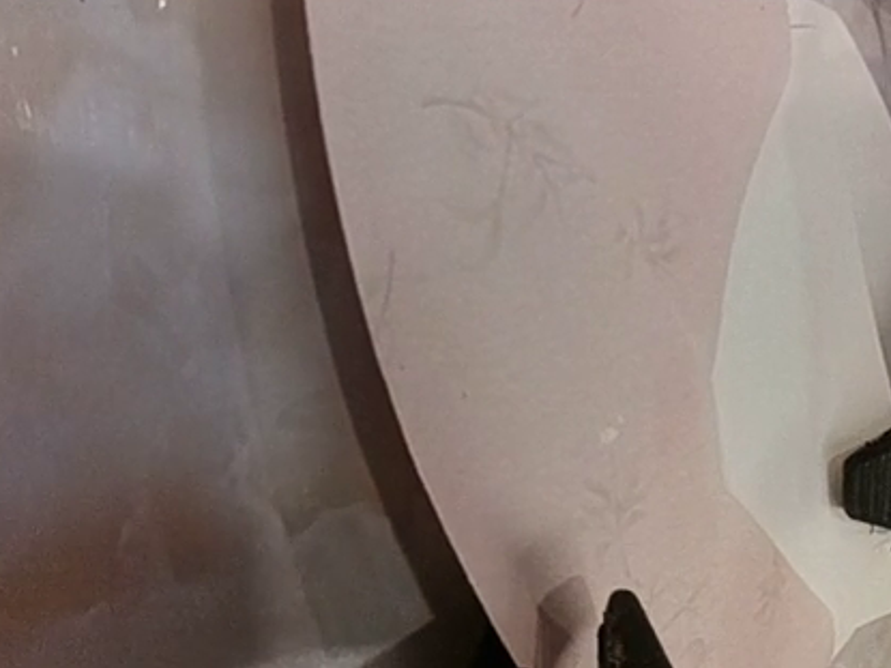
[INFO] the pink paper at (548, 102) in-plane fingertip correction: left by 0.2 centimeters, up by 6.0 centimeters
[INFO] end effector advance needed to reach the pink paper at (548, 102): 3.6 centimeters
